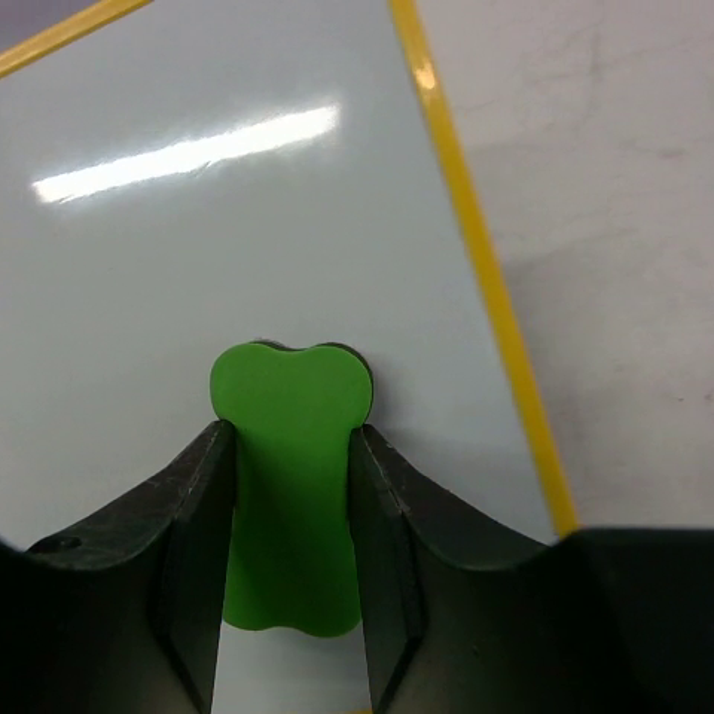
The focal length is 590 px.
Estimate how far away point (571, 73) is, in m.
0.278
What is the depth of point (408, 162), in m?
0.140
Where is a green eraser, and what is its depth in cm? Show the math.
Pixel: (295, 402)
Edge pixels: (282, 625), (293, 350)
Span in the image = sqrt((293 - 282)^2 + (625 - 350)^2) = 275 px
Real span: about 6.7 cm
Distance = focal length * real span / span in the image = 590 * 6.7 / 275 = 14.4 cm
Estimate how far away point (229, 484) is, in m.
0.133
